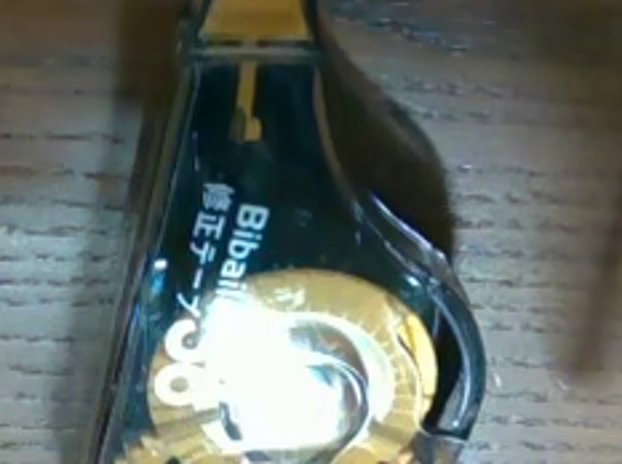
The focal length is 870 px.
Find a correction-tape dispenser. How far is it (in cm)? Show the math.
Pixel: (265, 348)
Opposite edges: (125, 260), (476, 330)
Span in the image = √((476 - 125)² + (330 - 260)²) = 358 px
True span ≈ 3.4 cm
Depth = focal length · true span / span in the image = 870 · 3.4 / 358 = 8.3 cm
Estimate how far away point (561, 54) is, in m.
0.080
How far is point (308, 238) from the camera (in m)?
0.074
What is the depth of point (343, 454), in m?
0.087
